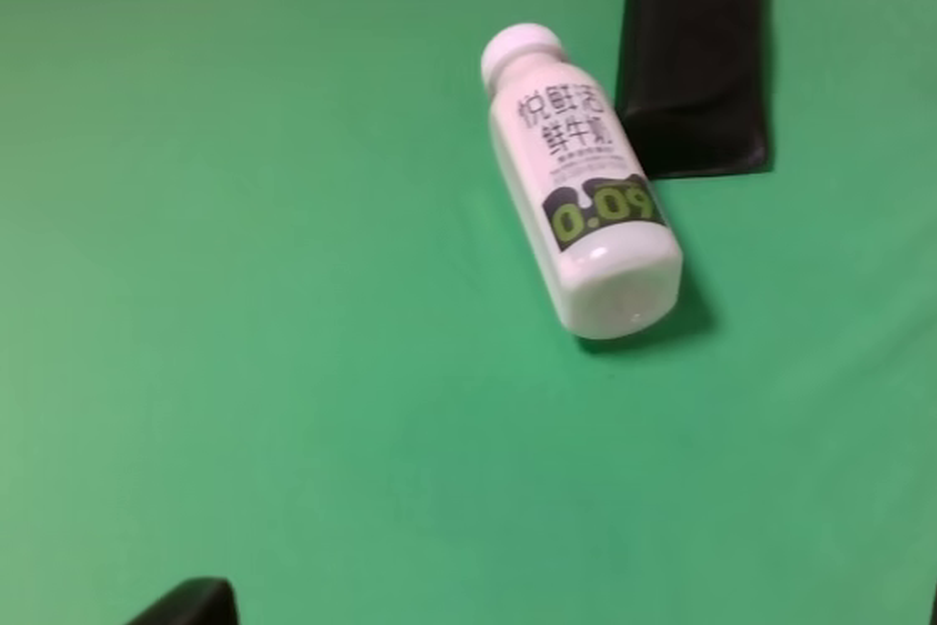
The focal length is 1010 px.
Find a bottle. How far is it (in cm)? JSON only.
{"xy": [603, 241], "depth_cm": 34.0}
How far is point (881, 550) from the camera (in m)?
0.346
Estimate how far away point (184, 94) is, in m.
0.447
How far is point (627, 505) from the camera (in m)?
0.356
